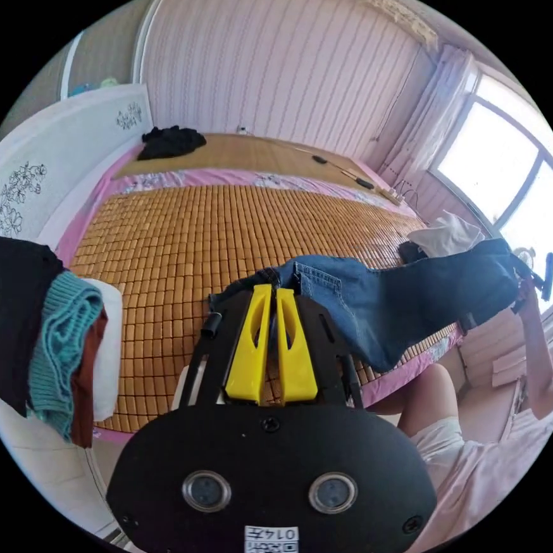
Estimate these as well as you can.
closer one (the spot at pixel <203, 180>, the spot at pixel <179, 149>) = spot at pixel <203, 180>
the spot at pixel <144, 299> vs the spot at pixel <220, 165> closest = spot at pixel <144, 299>
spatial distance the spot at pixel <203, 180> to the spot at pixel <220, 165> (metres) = 0.24
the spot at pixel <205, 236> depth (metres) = 0.56
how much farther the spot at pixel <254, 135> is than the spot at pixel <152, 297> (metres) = 1.13
